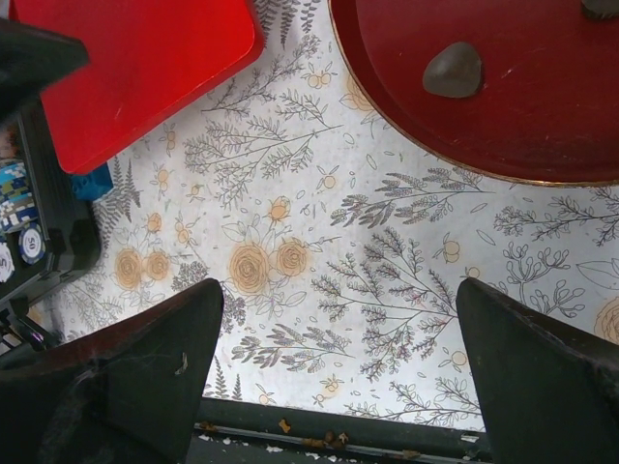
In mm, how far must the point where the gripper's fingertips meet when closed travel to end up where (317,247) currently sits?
161

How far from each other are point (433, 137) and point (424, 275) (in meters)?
0.088

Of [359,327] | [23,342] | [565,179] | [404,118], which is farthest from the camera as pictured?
[23,342]

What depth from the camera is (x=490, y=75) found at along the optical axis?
24.4 centimetres

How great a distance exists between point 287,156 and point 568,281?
20.9 centimetres

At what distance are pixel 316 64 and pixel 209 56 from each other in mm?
79

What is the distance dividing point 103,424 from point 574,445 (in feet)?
0.281

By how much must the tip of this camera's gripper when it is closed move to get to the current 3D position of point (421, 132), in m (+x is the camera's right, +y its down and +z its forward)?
(0.059, -0.082, 0.107)

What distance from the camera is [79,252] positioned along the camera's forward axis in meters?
0.408

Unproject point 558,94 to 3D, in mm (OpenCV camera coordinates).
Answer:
(141, -78, 225)

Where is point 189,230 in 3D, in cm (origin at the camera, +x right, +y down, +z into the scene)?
(-10.5, -0.1, 37.5)

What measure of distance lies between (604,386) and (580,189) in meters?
0.198

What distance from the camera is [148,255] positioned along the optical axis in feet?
1.320

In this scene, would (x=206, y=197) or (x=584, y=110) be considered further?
(x=206, y=197)

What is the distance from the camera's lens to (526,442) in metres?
0.090

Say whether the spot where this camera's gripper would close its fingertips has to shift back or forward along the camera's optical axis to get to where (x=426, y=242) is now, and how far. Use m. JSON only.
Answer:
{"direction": "forward", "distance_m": 0.119}

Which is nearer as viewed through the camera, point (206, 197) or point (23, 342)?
point (206, 197)

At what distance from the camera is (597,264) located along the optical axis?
0.715 feet

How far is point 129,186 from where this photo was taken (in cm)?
41.7

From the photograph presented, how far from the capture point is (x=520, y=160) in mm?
234

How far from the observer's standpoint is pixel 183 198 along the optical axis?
379 mm

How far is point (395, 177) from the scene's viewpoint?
0.915 feet

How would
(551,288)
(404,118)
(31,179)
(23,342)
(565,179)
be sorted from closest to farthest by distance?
(565,179)
(551,288)
(404,118)
(31,179)
(23,342)

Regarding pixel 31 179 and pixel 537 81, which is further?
pixel 31 179

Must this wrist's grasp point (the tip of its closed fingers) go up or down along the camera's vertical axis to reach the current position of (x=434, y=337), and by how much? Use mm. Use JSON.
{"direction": "down", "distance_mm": 48}

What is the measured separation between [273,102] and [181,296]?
0.236 meters

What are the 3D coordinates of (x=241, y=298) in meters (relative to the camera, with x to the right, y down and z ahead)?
(-0.055, 0.054, 0.345)
